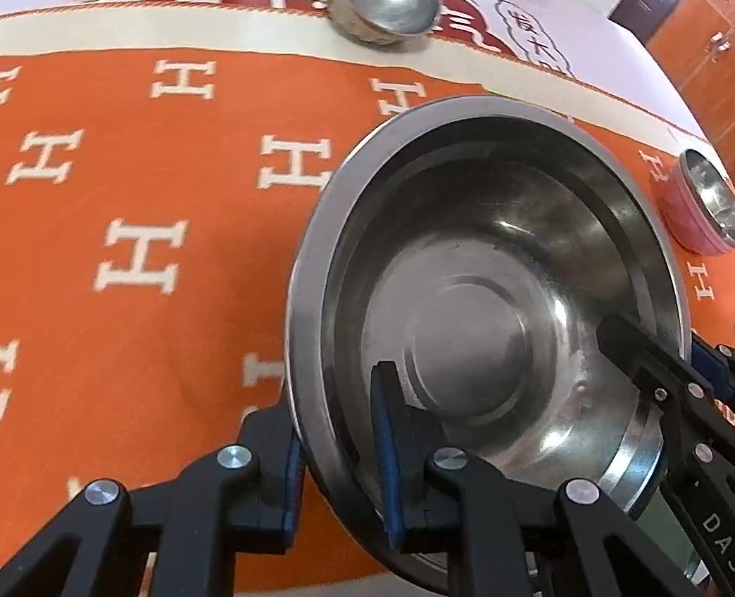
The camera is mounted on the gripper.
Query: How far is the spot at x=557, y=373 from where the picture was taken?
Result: about 16.7 centimeters
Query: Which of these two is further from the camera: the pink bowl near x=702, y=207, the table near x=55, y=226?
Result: the pink bowl
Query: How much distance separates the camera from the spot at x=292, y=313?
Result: about 9.2 centimeters
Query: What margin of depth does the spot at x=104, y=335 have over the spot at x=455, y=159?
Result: about 5.7 centimeters
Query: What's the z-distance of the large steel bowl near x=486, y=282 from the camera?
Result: about 16.4 centimeters
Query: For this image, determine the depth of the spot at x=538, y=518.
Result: about 7.2 centimeters
